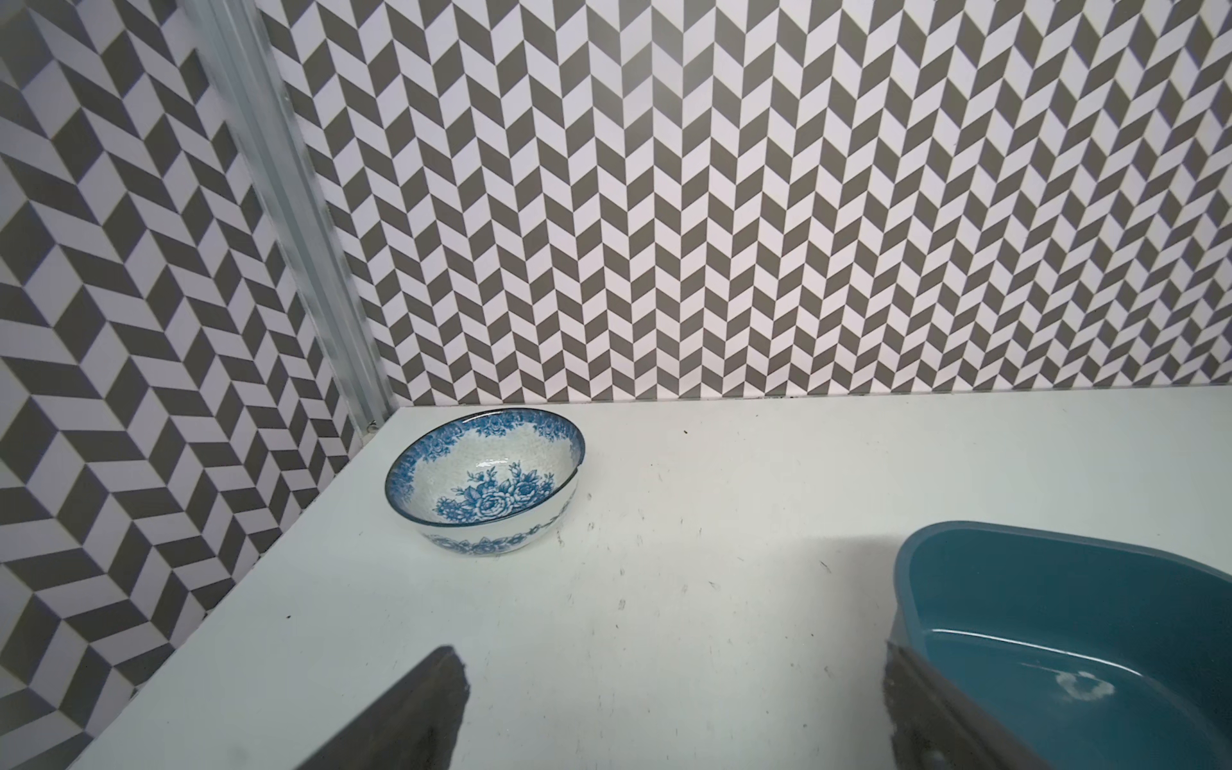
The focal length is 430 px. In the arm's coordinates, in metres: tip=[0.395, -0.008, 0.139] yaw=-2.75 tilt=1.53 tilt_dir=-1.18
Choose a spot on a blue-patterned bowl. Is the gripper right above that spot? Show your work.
Blue-patterned bowl: pixel (490, 497)
Going straight down, the gripper lands: below the image
Offset right in the image ≈ -0.130 m
Offset up in the image ≈ 0.210 m
Image right, in the arm's axes = (cos(yaw), sin(yaw)) = (cos(-2.75), sin(-2.75)) = (-0.924, -0.382)
Image up, in the arm's axes = (-sin(yaw), cos(yaw)) = (0.382, -0.924)
Move = offset right · image right + offset up · image up = -0.130 · (-0.924, -0.382) + 0.210 · (0.382, -0.924) = (0.200, -0.144) m
New position = tip + move = (0.395, -0.008) + (0.200, -0.144) = (0.595, -0.152) m
Length of the move = √(0.200² + (-0.144)²) = 0.246 m
Lined up (within 0.02 m)? 0.246 ≥ 0.02, so no
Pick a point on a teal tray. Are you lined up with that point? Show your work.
Teal tray: pixel (1000, 534)
Going straight down, the gripper lands: below the image
Offset right in the image ≈ 0.178 m
Offset up in the image ≈ 0.107 m
Image right, in the arm's axes = (cos(yaw), sin(yaw)) = (cos(-2.75), sin(-2.75)) = (-0.924, -0.382)
Image up, in the arm's axes = (-sin(yaw), cos(yaw)) = (0.382, -0.924)
Move = offset right · image right + offset up · image up = 0.178 · (-0.924, -0.382) + 0.107 · (0.382, -0.924) = (-0.124, -0.167) m
New position = tip + move = (0.395, -0.008) + (-0.124, -0.167) = (0.271, -0.175) m
Length of the move = √((-0.124)² + (-0.167)²) = 0.208 m
Lined up (within 0.02 m)? 0.208 ≥ 0.02, so no
